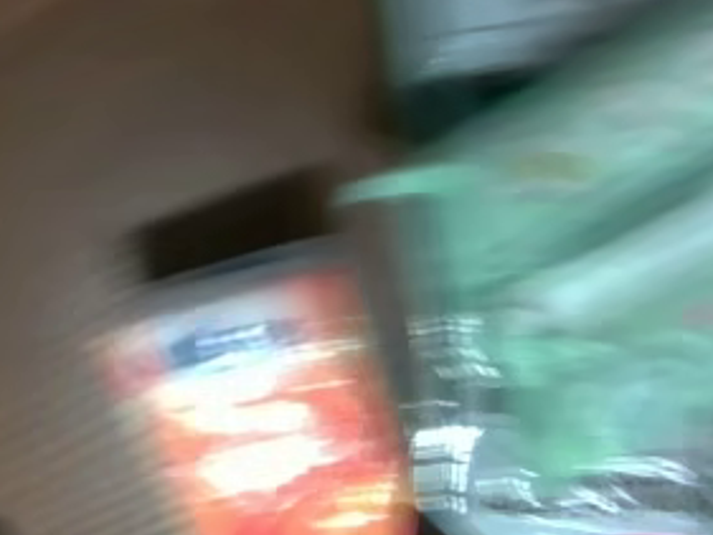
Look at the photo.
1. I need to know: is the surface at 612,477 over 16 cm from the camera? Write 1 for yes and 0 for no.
1
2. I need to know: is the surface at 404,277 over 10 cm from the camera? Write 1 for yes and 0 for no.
1
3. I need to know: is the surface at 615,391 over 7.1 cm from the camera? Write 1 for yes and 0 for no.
1
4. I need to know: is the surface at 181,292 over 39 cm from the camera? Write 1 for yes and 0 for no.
0
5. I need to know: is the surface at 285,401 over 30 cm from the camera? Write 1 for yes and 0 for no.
0
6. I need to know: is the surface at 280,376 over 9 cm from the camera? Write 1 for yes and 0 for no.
1
